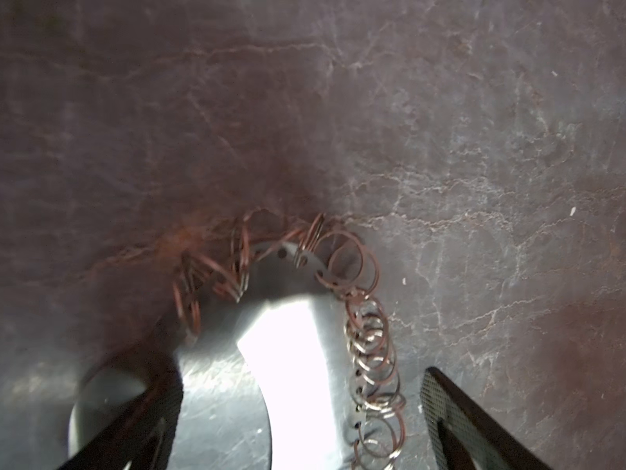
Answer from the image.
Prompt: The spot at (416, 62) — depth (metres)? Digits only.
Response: 0.123

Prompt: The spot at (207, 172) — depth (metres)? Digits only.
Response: 0.090

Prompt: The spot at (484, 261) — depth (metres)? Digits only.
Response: 0.169

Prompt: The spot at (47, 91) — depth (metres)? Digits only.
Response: 0.069

